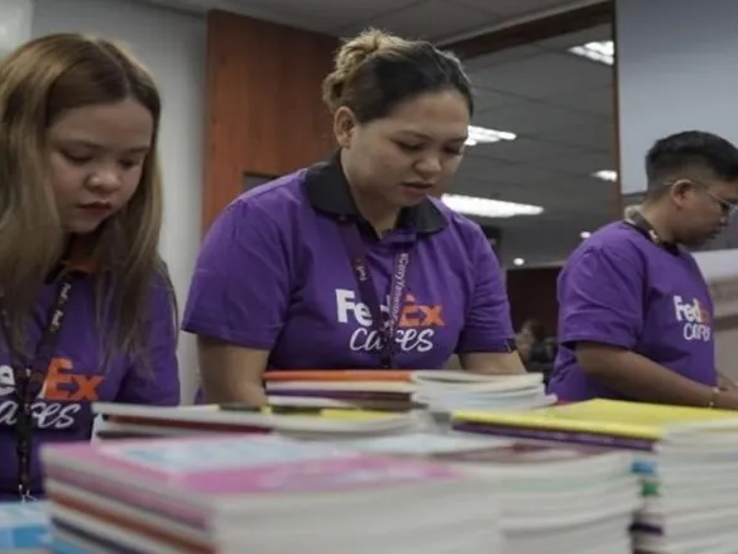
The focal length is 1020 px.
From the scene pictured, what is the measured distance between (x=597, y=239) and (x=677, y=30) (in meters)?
2.57

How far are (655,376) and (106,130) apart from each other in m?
1.29

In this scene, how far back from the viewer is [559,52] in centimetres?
549

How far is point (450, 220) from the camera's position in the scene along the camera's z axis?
173 centimetres

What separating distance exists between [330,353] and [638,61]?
3483 millimetres

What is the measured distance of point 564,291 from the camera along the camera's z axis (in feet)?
7.47

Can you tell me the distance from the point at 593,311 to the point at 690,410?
124 centimetres

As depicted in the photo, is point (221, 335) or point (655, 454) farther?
point (221, 335)

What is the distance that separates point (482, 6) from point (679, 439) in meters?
4.45

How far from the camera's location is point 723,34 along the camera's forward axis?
4.28 metres

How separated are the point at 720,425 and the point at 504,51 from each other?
16.1ft

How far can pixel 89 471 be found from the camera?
60 cm

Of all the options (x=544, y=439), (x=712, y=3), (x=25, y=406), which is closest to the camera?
(x=544, y=439)

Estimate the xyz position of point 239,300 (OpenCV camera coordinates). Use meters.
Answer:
(-0.19, 0.03, 1.51)

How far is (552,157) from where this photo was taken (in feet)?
27.3

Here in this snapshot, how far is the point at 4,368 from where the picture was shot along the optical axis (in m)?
1.22

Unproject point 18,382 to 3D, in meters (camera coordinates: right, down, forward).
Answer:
(-0.41, 0.12, 1.22)

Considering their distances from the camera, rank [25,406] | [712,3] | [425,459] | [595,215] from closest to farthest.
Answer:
1. [425,459]
2. [25,406]
3. [712,3]
4. [595,215]

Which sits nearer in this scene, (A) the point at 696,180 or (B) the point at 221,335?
(B) the point at 221,335

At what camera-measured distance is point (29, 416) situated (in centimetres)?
123

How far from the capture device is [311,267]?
61.0 inches

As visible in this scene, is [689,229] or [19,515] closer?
[19,515]

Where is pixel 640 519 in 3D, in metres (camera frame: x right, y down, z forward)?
(0.20, 0.17, 0.73)
